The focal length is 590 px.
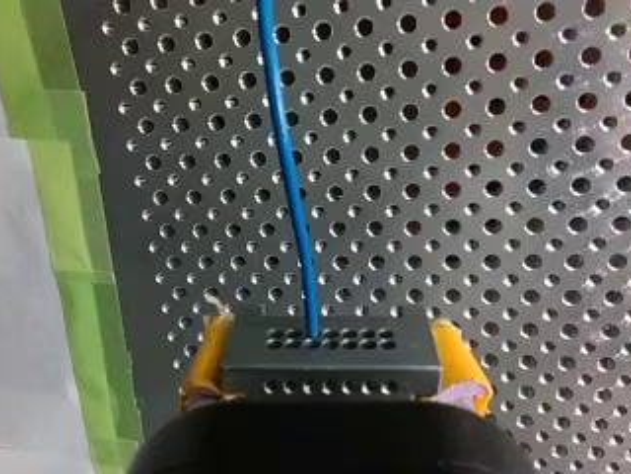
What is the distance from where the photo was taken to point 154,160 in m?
0.332

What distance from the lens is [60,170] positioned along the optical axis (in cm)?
34.2

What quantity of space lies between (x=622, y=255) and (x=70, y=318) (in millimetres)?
325

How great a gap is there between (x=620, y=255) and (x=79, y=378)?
13.27 inches

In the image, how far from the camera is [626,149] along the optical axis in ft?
0.915

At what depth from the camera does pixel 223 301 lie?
352 millimetres

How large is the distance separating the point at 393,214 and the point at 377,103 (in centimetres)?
5.8

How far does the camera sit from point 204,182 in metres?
0.328

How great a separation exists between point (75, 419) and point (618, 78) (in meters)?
0.391

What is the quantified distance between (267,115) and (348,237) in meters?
0.077

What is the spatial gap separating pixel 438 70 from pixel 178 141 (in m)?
0.140

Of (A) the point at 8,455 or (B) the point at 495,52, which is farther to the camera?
(A) the point at 8,455

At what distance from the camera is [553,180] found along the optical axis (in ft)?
0.950

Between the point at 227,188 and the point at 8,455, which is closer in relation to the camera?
the point at 227,188

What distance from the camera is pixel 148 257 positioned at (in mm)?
352

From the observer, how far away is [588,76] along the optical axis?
0.270m

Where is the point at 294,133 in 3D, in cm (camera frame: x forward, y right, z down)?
(30.7, -1.1, -5.3)

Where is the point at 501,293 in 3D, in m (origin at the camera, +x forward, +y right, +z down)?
(0.316, 0.100, 0.030)

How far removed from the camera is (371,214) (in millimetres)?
314

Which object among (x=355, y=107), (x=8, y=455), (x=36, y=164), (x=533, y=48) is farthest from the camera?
(x=8, y=455)

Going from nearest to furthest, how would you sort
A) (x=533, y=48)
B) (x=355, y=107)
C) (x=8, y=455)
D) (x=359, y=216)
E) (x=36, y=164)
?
(x=533, y=48) < (x=355, y=107) < (x=359, y=216) < (x=36, y=164) < (x=8, y=455)

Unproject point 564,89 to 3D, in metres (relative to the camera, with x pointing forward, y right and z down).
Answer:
(0.274, 0.114, -0.067)

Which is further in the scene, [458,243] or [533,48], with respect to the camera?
[458,243]
